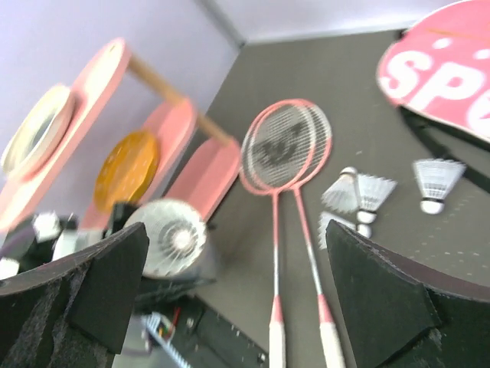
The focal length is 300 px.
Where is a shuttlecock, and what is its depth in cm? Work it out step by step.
Position in the image: (438, 175)
Edges: (439, 159), (439, 212)
Span in pixels = 212 - 159 = 53 px
Actual span ~ 7.9 cm
Depth = focal length * actual span / span in pixels = 300 * 7.9 / 53 = 44.7 cm
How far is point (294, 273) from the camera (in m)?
0.55
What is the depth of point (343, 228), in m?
0.13
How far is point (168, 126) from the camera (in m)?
0.63
